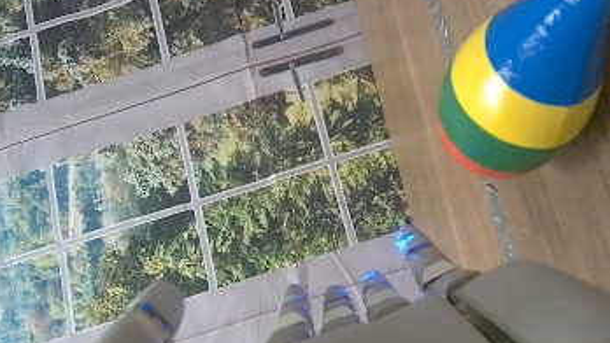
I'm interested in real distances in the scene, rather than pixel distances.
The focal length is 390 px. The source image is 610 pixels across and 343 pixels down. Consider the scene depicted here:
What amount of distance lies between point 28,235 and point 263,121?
0.352 metres

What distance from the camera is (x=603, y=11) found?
0.384ft

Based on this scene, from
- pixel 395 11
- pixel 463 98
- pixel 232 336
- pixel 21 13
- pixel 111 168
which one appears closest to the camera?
pixel 463 98

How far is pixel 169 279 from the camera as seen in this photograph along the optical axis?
51.1 centimetres

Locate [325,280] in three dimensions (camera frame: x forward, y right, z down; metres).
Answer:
(0.495, 0.027, 0.132)

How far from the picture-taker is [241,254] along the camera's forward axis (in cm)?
51.4

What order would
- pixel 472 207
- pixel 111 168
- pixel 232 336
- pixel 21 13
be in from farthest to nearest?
pixel 21 13 → pixel 111 168 → pixel 232 336 → pixel 472 207

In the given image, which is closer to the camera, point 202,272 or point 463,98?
point 463,98

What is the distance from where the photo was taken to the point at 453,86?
0.157 meters

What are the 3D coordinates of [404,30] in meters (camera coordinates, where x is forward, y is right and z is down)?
(0.389, 0.095, -0.120)

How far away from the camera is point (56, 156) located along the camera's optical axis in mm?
579

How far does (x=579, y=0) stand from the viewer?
0.387ft

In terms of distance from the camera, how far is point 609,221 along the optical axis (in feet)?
0.507

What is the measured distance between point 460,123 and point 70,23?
66.8 cm

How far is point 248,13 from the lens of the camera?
24.33 inches

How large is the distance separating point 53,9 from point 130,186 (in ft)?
0.994

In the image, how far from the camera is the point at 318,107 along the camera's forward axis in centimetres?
56.5

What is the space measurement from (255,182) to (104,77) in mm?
275

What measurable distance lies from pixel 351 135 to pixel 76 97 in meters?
0.406

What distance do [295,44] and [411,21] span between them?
263mm

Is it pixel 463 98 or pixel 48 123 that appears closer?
pixel 463 98

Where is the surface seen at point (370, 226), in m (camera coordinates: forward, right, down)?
(0.511, 0.087, 0.069)

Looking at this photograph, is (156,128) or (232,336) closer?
(232,336)
